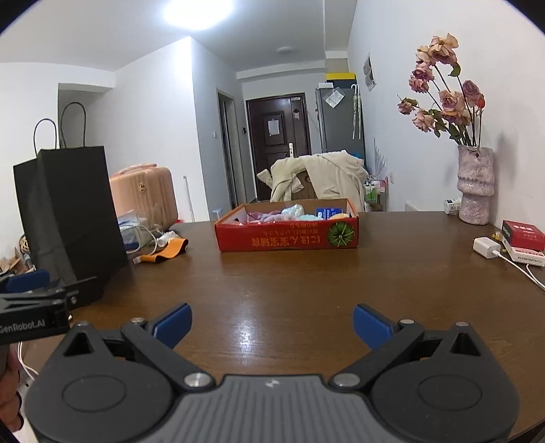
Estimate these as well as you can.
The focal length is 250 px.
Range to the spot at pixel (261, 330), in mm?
The spot at pixel (261, 330) sits about 319 mm away.
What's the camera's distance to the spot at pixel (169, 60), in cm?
Depth: 234.1 cm.
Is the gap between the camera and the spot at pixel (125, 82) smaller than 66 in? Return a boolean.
False
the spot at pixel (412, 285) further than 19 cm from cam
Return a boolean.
True
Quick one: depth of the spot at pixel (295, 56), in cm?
332.2 cm, roughly.
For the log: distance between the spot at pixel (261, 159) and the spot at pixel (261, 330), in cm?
They're about 481.1 cm apart.
